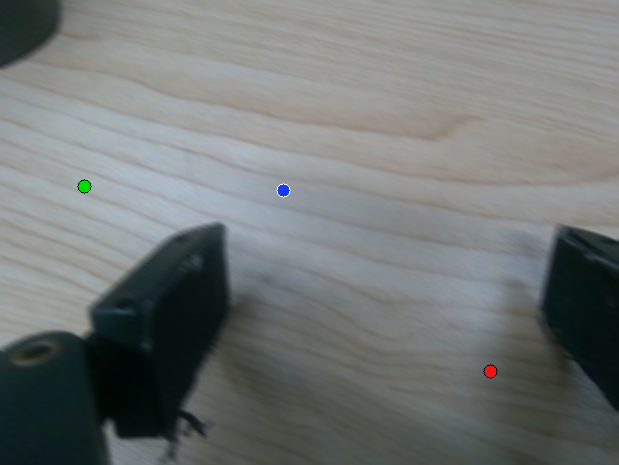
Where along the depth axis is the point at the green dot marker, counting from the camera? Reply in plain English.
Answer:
The depth is 129 millimetres.
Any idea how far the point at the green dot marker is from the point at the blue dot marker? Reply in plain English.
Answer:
Somewhere around 59 millimetres.
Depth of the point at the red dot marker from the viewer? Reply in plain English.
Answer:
Roughly 96 millimetres from the viewpoint.
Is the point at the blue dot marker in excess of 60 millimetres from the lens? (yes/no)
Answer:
Yes
